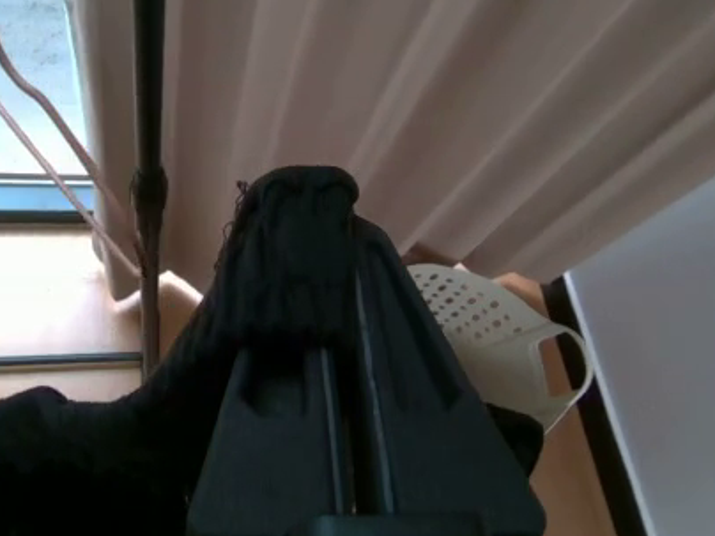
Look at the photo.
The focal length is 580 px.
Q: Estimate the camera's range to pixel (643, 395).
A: 1.38 m
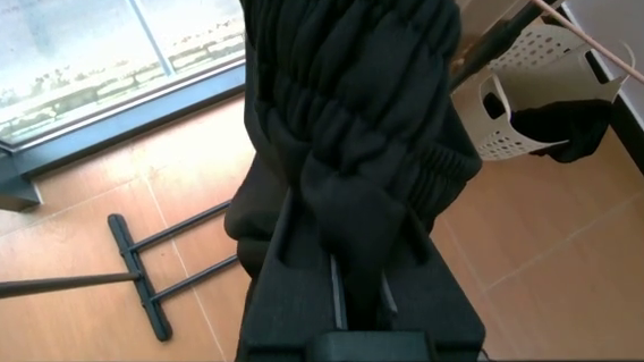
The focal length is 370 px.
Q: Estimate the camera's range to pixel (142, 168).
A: 1.26 m
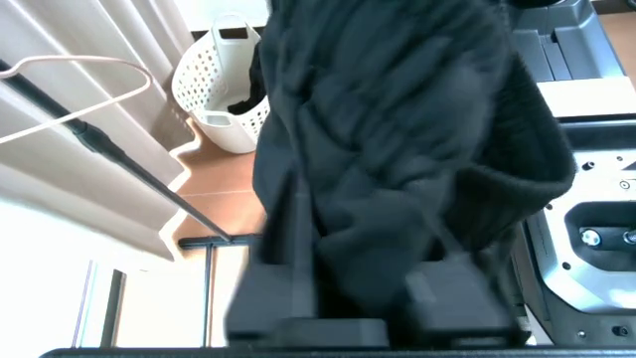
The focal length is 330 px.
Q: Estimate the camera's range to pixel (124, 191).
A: 1.01 m
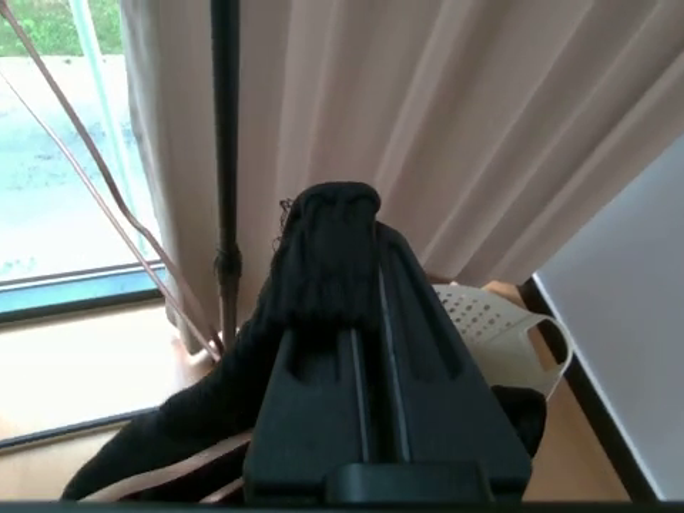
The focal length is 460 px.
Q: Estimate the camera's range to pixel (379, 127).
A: 0.80 m
